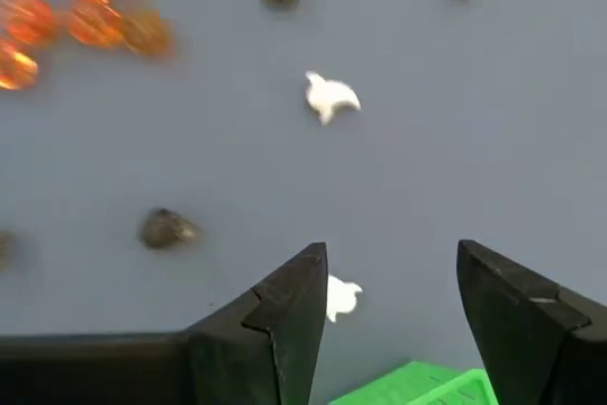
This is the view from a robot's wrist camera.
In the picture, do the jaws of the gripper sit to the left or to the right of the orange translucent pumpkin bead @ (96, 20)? right
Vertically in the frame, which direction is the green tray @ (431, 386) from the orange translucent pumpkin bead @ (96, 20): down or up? down
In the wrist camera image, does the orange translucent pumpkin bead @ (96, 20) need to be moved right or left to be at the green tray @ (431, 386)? right
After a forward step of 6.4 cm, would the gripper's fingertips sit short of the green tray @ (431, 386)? no
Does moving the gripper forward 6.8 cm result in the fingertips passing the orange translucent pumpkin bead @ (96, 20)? no
